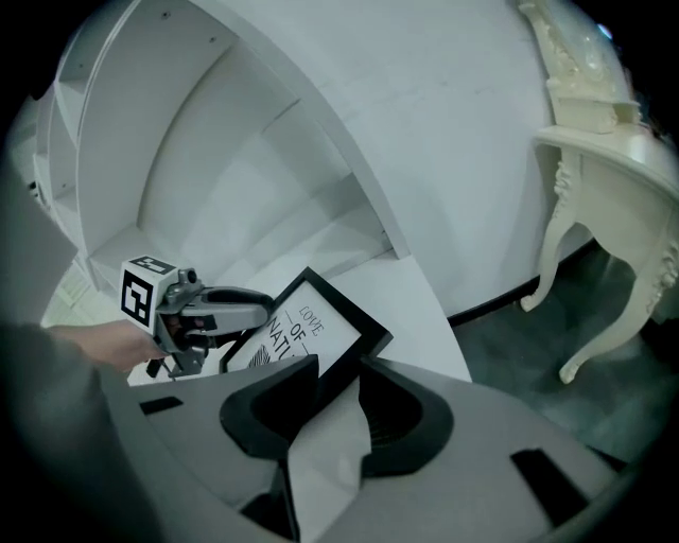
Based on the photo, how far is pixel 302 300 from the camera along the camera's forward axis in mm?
177

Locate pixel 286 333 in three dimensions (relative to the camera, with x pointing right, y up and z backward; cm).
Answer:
(-5.5, -5.9, -15.6)

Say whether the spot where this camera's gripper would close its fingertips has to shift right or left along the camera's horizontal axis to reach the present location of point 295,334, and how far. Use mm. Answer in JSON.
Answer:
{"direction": "left", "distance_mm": 37}

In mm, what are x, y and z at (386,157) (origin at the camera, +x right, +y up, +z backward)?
(95, 240, -273)

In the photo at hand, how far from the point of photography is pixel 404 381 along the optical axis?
67 millimetres

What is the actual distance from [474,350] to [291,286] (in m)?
0.870

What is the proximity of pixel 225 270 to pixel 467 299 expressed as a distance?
3.059 ft

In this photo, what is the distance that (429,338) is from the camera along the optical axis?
0.342ft

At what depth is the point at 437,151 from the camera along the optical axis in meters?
0.253

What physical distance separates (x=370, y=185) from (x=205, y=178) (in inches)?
18.15

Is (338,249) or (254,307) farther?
(338,249)

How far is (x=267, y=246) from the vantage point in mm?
422

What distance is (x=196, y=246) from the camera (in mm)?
447

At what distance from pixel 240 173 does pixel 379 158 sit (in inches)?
12.75

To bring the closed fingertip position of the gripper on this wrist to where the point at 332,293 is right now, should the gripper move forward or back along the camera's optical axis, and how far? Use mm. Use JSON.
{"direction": "forward", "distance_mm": 53}

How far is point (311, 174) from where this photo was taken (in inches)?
12.72

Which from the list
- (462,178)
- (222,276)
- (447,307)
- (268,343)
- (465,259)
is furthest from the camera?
(447,307)

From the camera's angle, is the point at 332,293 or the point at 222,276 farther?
the point at 222,276

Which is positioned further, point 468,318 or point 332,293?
point 468,318

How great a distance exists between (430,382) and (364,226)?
0.225 meters

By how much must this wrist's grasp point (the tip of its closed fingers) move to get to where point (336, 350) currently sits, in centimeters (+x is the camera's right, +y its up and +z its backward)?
(0.5, -0.9, -2.0)

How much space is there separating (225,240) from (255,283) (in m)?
0.194

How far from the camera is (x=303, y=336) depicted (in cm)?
14.6

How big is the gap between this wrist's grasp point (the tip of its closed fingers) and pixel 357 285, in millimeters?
95

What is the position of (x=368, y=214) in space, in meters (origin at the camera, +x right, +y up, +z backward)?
(0.051, 0.108, -0.268)

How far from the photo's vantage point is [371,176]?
0.118 meters

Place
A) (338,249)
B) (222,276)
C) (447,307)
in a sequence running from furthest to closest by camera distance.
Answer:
1. (447,307)
2. (222,276)
3. (338,249)
